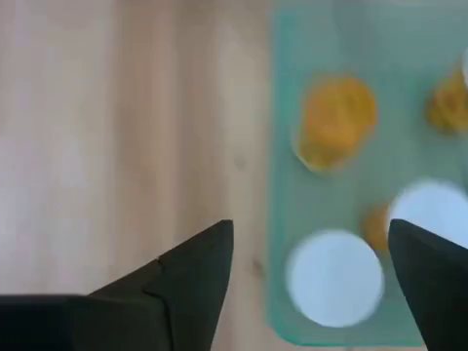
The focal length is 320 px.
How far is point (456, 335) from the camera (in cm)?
7.1
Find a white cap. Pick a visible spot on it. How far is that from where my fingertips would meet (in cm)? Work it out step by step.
Where the fingertips would meet: at (311, 231), depth ~ 10.9 cm
White cap: at (333, 274), depth ~ 15.0 cm
Ahead = object depth - fingertip depth = 15.0 - 10.9 = 4.1 cm
Right of the fingertips ~ 1.4 cm
Down from the fingertips ~ 2.7 cm
Total distance = sqrt(ahead**2 + right**2 + down**2) = sqrt(4.1**2 + 1.4**2 + 2.7**2) = 5.1 cm
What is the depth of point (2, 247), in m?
0.212
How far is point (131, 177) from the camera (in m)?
0.222
